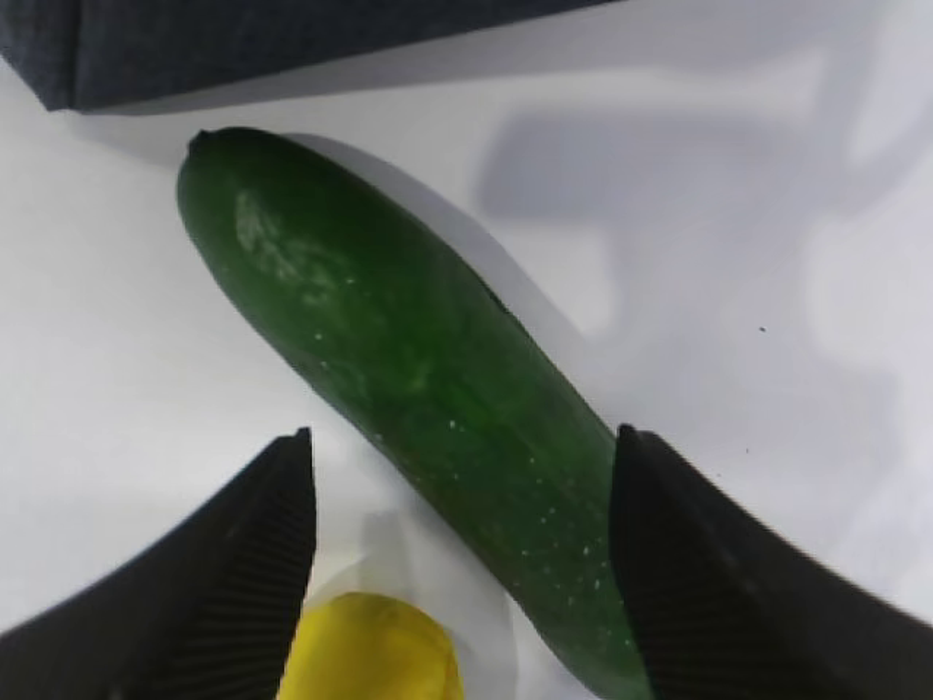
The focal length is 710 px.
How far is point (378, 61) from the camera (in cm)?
16.0
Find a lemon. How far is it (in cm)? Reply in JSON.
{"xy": [360, 648], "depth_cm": 14.1}
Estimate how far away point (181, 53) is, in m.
0.104
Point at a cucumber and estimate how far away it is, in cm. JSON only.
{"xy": [360, 298], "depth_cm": 12.5}
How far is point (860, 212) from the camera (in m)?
0.231
